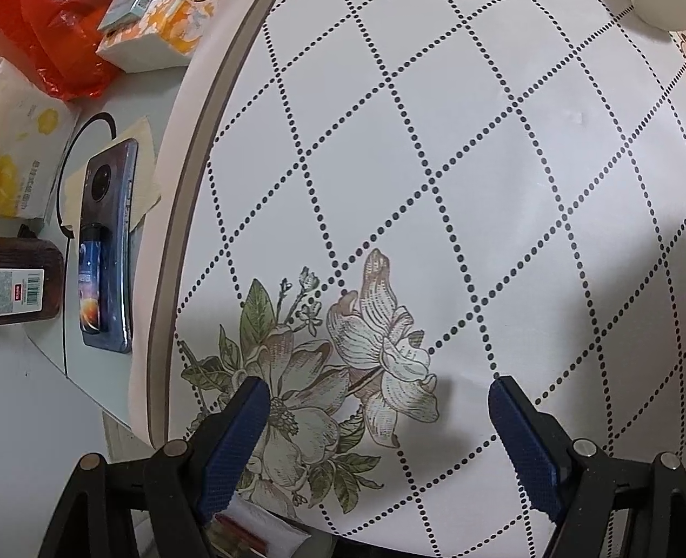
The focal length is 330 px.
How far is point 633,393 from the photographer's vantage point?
12.0 cm

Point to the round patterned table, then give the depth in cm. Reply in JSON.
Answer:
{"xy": [457, 137], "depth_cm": 14.9}

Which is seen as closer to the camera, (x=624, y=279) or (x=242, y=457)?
(x=242, y=457)

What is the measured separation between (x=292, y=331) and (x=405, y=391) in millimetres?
65

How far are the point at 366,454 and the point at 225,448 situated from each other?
106 millimetres

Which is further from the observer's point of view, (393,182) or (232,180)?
(232,180)

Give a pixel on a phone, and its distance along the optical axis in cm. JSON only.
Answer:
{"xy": [107, 245], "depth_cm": 20.3}

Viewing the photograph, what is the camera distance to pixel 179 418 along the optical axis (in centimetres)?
19.3

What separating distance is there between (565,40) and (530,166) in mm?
101

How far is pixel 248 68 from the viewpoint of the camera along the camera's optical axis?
18.3 cm

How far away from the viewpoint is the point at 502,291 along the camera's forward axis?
0.468ft

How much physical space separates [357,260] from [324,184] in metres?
0.043

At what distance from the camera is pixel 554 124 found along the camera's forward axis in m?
0.134

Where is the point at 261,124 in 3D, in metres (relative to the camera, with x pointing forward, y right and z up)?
(0.178, -0.049, 0.091)

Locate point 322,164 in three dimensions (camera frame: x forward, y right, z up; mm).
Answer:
(167, -12, 60)

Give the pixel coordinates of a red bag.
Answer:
(51, 18)

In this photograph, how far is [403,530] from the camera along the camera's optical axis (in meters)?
0.152

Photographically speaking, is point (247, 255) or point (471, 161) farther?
point (247, 255)

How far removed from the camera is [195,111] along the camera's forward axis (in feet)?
0.625

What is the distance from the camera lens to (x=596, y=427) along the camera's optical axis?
126mm
